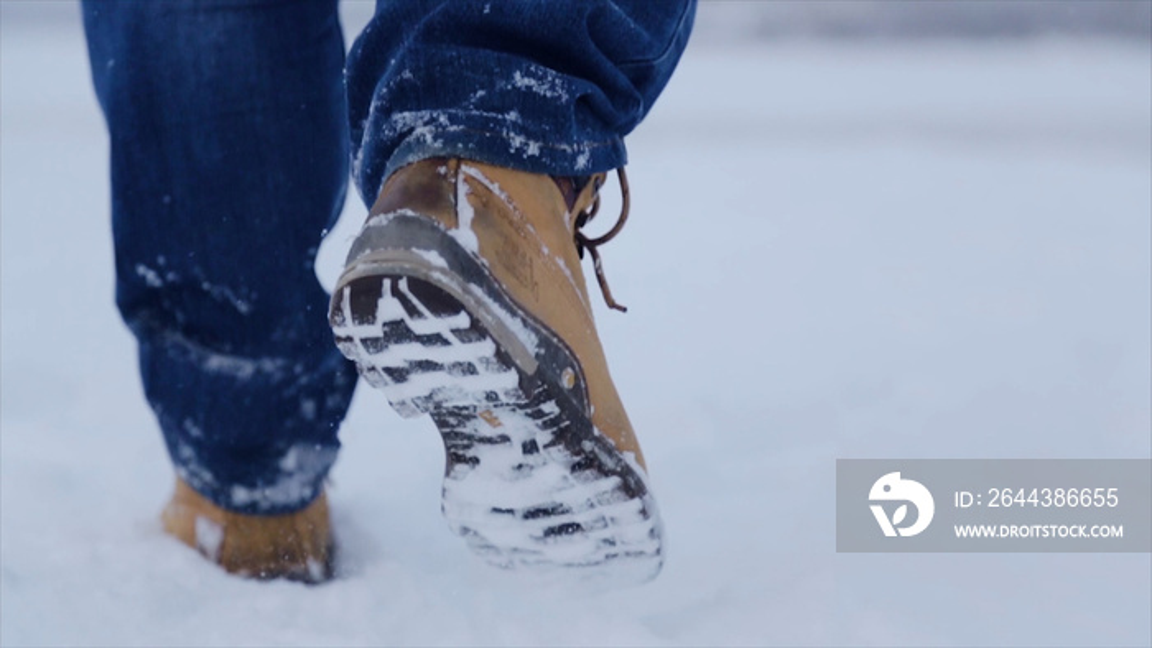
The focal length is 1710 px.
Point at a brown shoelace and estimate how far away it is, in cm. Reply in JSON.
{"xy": [606, 236], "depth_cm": 108.4}
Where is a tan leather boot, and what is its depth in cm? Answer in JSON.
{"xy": [501, 364], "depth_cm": 88.0}
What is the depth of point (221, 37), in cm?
102.0
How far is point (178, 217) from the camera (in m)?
1.038
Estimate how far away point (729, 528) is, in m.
1.164
